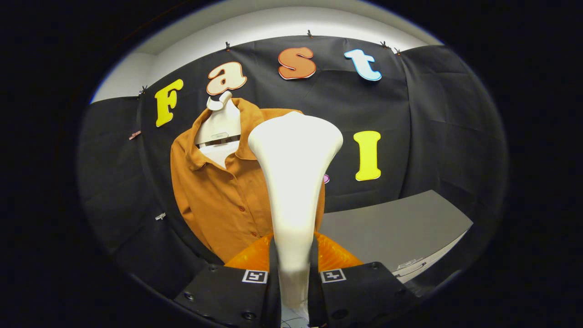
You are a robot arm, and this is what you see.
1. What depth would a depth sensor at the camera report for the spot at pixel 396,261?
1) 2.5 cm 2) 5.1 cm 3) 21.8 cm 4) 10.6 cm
3
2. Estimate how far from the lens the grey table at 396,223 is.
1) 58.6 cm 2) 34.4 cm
2
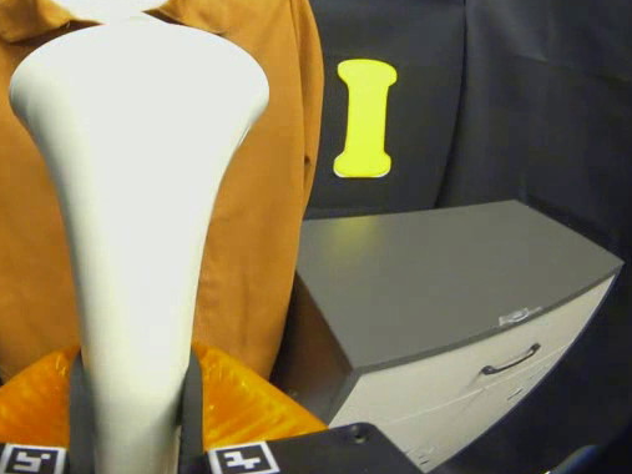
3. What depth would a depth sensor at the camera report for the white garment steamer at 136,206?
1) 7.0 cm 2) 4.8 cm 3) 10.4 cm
3
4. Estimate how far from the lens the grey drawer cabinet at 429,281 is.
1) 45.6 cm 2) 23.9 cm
1
